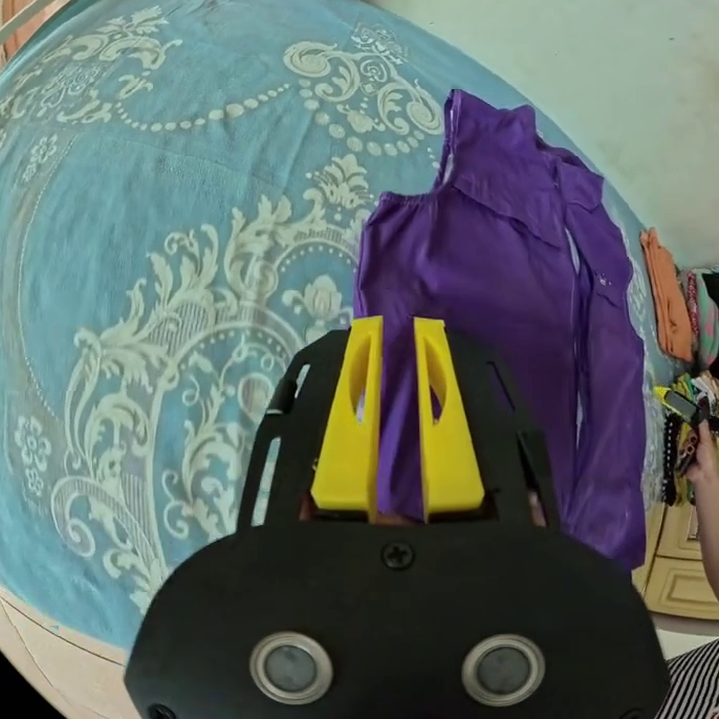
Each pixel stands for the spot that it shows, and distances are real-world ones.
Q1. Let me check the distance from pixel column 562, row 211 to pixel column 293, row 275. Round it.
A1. 42 centimeters.

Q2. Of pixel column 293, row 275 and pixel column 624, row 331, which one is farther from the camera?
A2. Pixel column 624, row 331.

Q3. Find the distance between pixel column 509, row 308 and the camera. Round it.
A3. 28 centimeters.

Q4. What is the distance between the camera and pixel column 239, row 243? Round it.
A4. 20 centimeters.

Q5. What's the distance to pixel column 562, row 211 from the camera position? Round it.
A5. 35 centimeters.

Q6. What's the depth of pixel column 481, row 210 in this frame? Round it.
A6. 29 centimeters.

